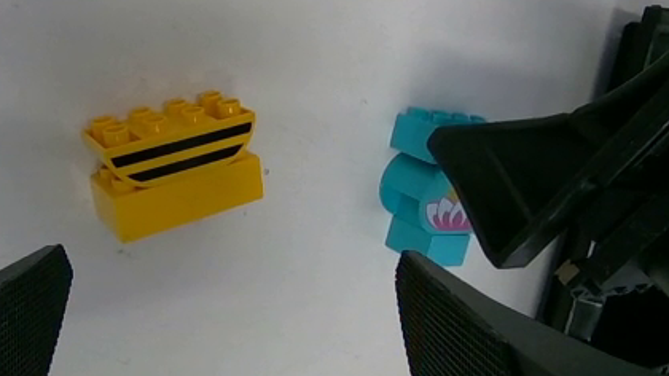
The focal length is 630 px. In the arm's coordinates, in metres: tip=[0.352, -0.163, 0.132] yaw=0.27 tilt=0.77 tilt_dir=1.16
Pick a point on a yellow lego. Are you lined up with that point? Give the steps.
Yellow lego: pixel (176, 166)
Where the gripper would land if lowered vertically: (110, 166)
Error right in the image ≈ 0.026 m
Error up in the image ≈ -0.004 m
Image right, in the arm's axes = (cos(yaw), sin(yaw)) = (cos(0.27), sin(0.27)) = (0.964, 0.267)
Image up, in the arm's axes = (-sin(yaw), cos(yaw)) = (-0.267, 0.964)
Move = error right × image right + error up × image up = 0.026 × (0.964, 0.267) + (-0.004) × (-0.267, 0.964) = (0.026, 0.003) m
Target = tip + move = (0.352, -0.163) + (0.026, 0.003) = (0.378, -0.160) m
Distance to move = √(0.026² + 0.003²) = 0.026 m
Lined up (within 0.02 m)? 0.026 ≥ 0.02, so no
